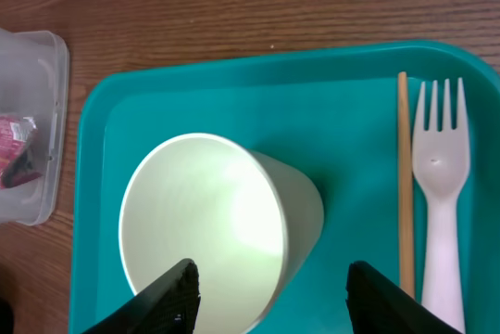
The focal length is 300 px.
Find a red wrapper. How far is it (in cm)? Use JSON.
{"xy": [6, 131], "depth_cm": 25.1}
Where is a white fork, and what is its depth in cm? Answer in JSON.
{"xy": [440, 147], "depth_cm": 14.6}
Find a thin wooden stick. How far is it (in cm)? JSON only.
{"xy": [406, 166], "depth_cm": 15.5}
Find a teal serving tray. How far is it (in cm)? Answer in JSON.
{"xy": [303, 105], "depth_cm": 18.4}
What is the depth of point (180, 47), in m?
0.231
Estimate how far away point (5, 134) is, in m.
0.252
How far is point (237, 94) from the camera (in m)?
0.204
